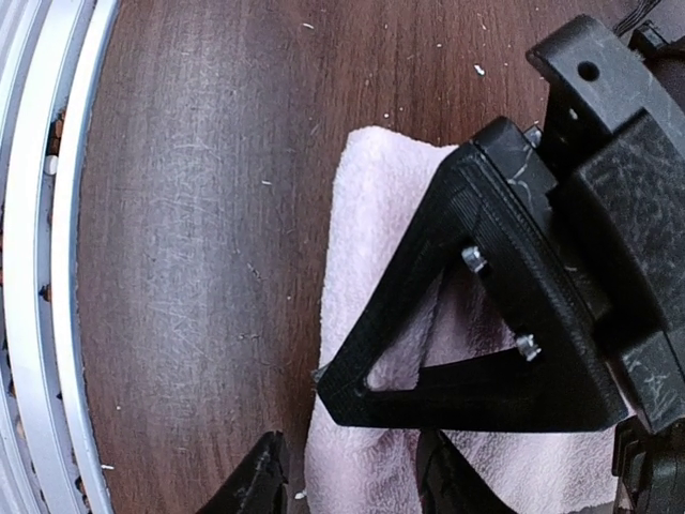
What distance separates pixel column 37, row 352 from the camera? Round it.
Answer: Maybe 11 cm.
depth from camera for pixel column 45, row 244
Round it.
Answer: 11 cm from the camera.
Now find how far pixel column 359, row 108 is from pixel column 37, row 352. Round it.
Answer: About 16 cm apart.
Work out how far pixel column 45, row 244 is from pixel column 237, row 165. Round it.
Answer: Just about 9 cm.
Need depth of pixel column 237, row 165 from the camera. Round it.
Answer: About 12 cm from the camera.
